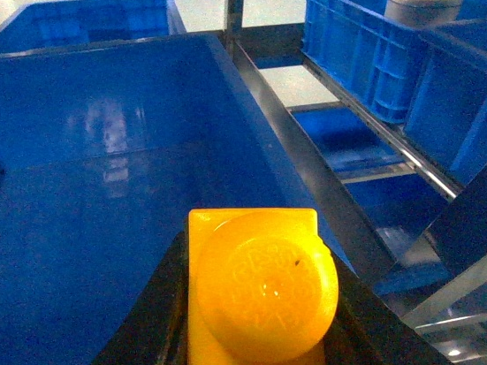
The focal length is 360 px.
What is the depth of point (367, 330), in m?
0.063
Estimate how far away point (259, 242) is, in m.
0.068
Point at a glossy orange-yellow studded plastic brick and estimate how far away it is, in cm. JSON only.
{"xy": [262, 295], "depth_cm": 6.4}
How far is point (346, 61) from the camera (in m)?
0.710
